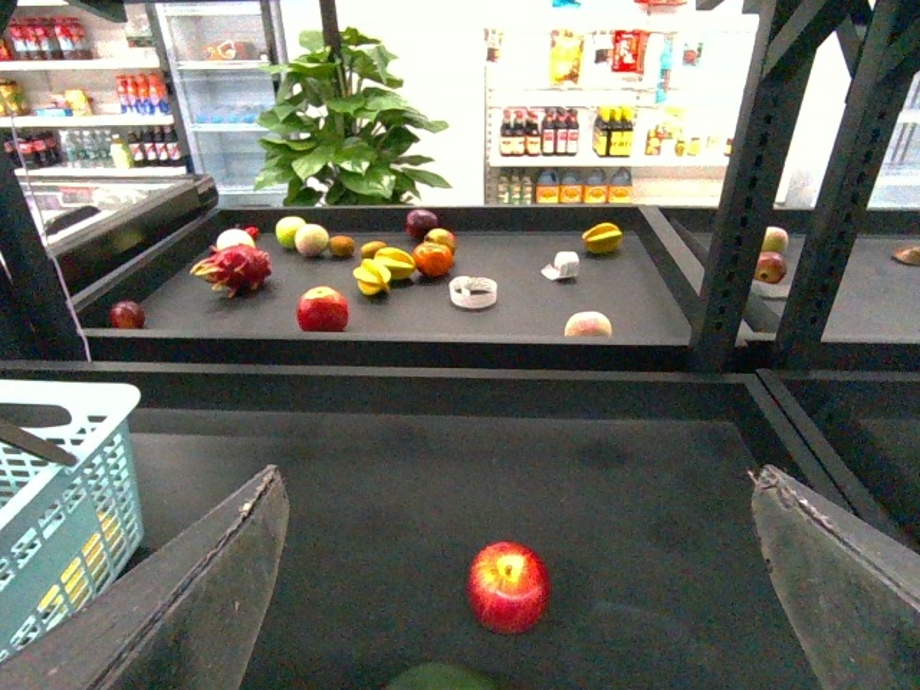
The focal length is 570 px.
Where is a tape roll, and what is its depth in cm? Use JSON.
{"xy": [470, 293], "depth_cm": 113.2}
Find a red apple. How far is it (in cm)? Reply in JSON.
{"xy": [509, 578], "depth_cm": 53.5}
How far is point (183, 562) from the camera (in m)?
0.073
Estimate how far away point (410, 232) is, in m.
1.437
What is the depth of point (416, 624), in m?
0.556
